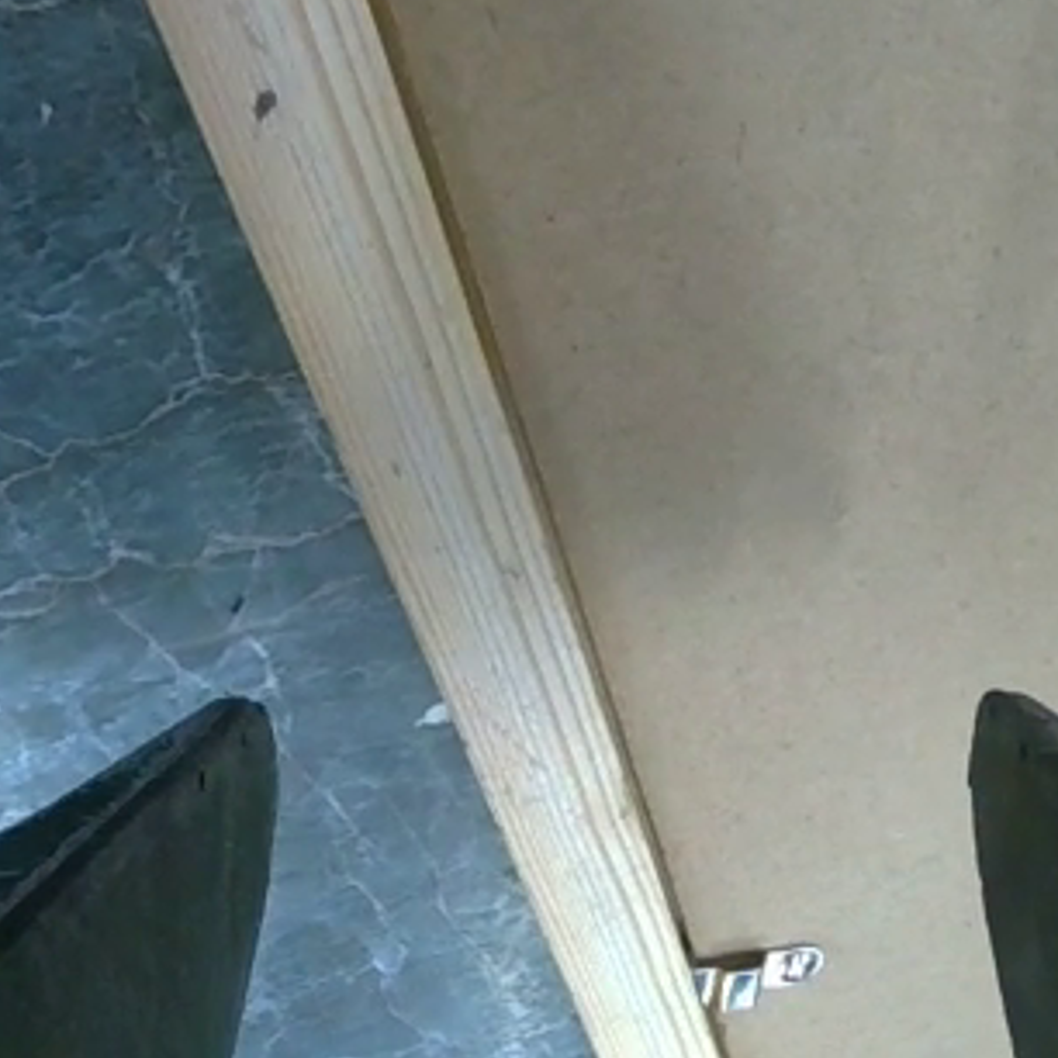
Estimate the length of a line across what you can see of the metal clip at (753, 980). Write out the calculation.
Physical span ~ 1.9 cm
Opposite edges: (695, 992), (821, 967)
Span in pixels = sqrt((821 - 695)**2 + (992 - 967)**2) = 128 px
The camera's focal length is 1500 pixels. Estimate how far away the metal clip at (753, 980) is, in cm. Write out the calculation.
Distance from the camera = focal length * physical span / span in pixels = 1500 * 1.9 / 128 = 22.3 cm
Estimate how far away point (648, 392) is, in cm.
15.3
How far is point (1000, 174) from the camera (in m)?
0.150
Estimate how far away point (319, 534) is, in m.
0.161
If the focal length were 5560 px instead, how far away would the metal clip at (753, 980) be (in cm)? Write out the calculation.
Distance from the camera = focal length * physical span / span in pixels = 5560 * 1.9 / 128 = 82.5 cm
